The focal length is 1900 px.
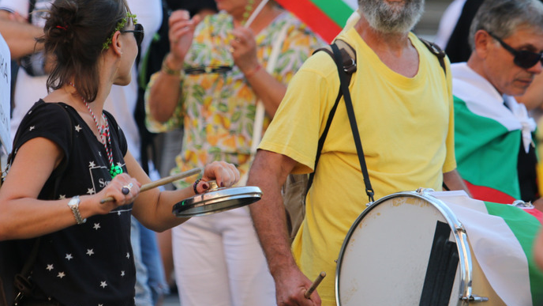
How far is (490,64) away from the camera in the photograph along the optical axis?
9.36 m

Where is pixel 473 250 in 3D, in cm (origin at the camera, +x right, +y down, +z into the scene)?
(64, 31, 600)

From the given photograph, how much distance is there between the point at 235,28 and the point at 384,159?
255 centimetres

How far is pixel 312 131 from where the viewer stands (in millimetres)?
6849

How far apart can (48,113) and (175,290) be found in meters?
8.72

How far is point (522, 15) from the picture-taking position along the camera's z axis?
9284mm

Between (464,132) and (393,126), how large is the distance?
75.1 inches

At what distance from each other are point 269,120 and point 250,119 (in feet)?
0.31

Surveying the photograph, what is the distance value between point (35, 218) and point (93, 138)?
2.19 ft

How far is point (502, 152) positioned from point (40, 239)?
3534 mm

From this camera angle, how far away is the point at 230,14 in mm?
10200

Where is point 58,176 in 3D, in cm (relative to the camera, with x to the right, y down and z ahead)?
(-64, 7, 567)

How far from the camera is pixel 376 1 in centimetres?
725

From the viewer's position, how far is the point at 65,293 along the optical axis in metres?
5.68

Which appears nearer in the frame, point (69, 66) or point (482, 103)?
point (69, 66)

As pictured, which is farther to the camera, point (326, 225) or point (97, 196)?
point (326, 225)

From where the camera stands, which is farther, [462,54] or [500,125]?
[462,54]

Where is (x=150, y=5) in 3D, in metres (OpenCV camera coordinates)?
(-0.65, -0.78, 10.15)

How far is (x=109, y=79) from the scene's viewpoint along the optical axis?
6173 mm

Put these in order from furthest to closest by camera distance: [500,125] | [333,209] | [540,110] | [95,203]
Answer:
[540,110]
[500,125]
[333,209]
[95,203]

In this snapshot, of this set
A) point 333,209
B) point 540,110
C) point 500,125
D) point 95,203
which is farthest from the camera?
point 540,110

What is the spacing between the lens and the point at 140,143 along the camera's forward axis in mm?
10424

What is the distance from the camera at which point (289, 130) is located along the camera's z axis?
682 cm
